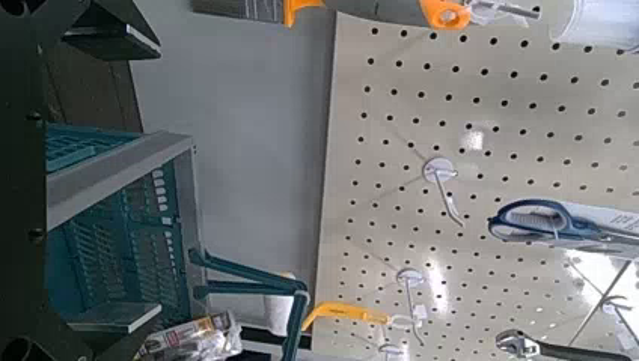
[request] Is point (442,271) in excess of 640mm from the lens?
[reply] No.
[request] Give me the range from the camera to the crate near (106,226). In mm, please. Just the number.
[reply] 328
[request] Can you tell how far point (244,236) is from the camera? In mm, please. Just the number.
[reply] 517
